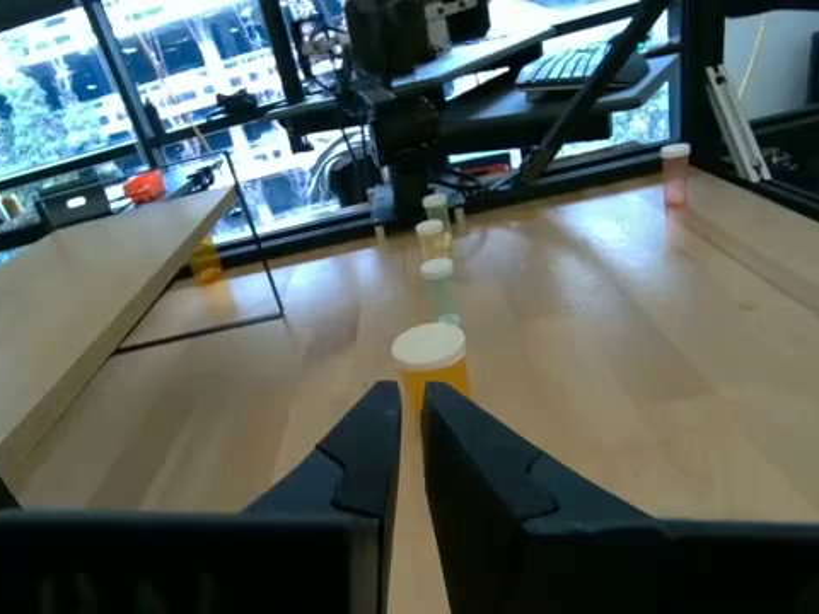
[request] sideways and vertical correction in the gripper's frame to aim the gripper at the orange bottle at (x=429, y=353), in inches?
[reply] right 1.2 inches and down 3.4 inches
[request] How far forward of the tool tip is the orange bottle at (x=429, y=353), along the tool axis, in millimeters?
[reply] 220 millimeters
